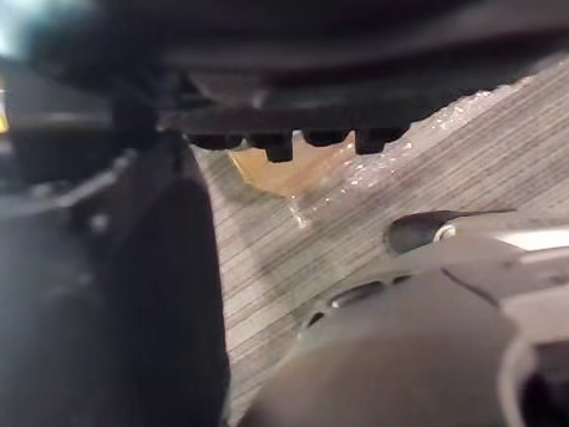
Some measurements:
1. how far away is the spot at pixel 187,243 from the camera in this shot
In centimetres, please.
4.7 centimetres.
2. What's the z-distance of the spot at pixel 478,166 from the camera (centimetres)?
57.6 centimetres.
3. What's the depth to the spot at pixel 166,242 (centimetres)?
4.4 centimetres.
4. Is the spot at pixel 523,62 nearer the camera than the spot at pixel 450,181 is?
Yes.
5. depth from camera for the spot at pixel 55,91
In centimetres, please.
4.0 centimetres.
